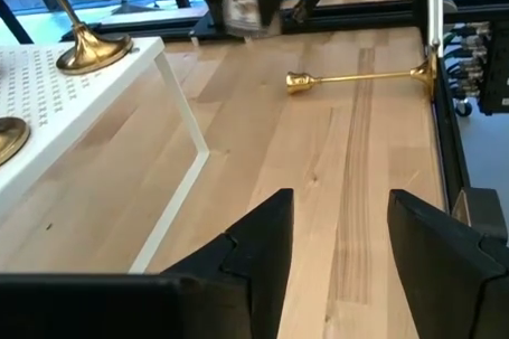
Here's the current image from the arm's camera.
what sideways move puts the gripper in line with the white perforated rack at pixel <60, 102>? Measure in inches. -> Left 7.9 in.
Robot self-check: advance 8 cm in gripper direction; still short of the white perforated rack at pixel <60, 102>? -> Yes.
